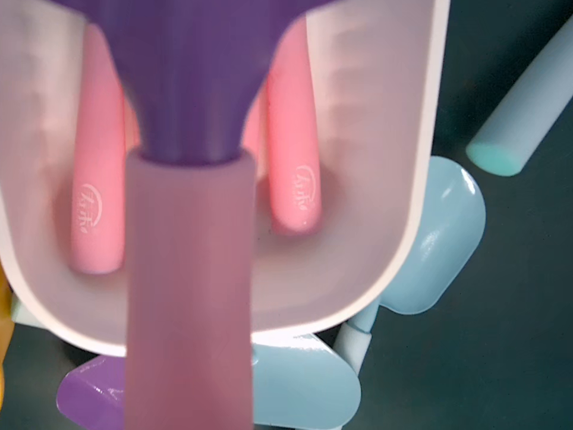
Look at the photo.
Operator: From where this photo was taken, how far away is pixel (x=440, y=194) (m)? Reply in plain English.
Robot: Pixel (x=440, y=194) sits 0.243 m from the camera.
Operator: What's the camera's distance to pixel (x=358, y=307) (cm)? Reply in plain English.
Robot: From the lens, pixel (x=358, y=307) is about 18.9 cm away.
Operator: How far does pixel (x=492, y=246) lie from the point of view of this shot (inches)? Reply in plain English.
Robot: The distance from the camera to pixel (x=492, y=246) is 11.2 in.
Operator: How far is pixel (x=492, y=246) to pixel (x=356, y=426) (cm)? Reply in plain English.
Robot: Taking depth into account, pixel (x=492, y=246) and pixel (x=356, y=426) are 14.3 cm apart.
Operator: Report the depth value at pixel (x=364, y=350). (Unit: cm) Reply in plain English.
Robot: Seen from the camera, pixel (x=364, y=350) lies at a depth of 26.5 cm.
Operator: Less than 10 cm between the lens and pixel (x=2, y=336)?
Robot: no
